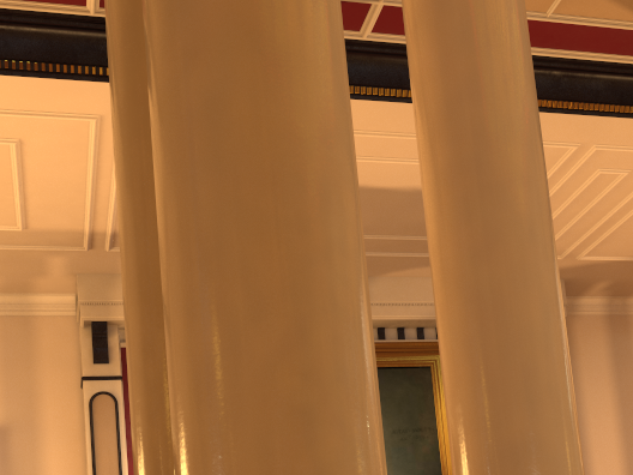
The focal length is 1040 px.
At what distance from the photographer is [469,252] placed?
280cm

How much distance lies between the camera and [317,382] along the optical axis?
162 centimetres

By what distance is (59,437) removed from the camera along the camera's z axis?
10530 mm

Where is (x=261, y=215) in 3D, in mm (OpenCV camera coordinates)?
(-87, -31, 1715)

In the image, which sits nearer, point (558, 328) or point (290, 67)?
point (290, 67)

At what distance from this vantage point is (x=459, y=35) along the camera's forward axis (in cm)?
303

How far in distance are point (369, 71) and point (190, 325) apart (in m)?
5.75

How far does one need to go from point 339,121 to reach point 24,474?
9.26 m

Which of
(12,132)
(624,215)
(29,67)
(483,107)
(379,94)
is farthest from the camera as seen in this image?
(624,215)

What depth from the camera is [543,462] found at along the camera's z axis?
2551mm

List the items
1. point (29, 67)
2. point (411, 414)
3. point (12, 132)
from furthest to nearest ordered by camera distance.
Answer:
1. point (411, 414)
2. point (12, 132)
3. point (29, 67)

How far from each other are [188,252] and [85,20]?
5346 mm

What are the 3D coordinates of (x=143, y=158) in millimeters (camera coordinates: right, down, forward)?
(-418, -175, 2681)

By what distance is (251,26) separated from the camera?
6.04 ft

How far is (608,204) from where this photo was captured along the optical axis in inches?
400

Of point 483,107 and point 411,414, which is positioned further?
point 411,414

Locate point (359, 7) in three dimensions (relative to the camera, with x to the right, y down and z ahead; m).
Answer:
(0.25, -1.35, 6.92)

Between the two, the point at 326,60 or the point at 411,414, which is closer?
the point at 326,60

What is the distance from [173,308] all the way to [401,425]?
964 centimetres

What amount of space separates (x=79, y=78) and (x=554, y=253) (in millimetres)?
4567

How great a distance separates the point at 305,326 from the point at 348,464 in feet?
0.74

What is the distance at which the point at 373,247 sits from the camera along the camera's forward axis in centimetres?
1063

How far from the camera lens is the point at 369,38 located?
7.17 meters
